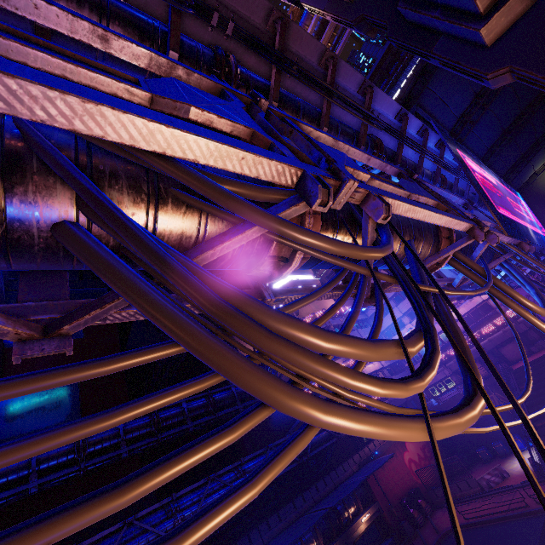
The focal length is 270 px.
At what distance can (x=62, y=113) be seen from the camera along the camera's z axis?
1459 millimetres

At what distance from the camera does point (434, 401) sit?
35.3 m

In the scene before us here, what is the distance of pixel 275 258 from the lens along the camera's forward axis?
3.48 meters

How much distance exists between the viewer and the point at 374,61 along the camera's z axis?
71.9 metres

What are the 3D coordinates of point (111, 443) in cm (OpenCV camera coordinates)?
(-1204, 1274, 2033)

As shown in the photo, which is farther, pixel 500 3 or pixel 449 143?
pixel 449 143

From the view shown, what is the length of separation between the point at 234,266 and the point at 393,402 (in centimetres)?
3753

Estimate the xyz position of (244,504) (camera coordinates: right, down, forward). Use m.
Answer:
(-0.18, 1.48, 1.74)

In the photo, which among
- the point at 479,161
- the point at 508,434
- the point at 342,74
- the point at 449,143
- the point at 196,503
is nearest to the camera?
the point at 508,434

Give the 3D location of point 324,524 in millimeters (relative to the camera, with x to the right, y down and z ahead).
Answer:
(4030, 19429, 20969)

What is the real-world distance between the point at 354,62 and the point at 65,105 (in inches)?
3813

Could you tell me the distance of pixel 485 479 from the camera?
2278 centimetres

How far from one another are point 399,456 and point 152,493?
24725 mm

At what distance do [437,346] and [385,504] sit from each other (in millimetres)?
30395

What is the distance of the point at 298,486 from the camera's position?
22797mm

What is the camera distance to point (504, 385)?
5.65 ft

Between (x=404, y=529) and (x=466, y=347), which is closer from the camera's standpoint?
(x=466, y=347)

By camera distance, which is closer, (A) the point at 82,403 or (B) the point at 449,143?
(B) the point at 449,143

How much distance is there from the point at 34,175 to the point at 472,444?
41.9 m

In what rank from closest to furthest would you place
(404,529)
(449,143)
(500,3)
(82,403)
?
1. (500,3)
2. (449,143)
3. (404,529)
4. (82,403)

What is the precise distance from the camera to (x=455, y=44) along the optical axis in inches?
153

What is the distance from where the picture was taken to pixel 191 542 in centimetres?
149

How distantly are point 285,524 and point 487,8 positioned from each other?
26.9 m
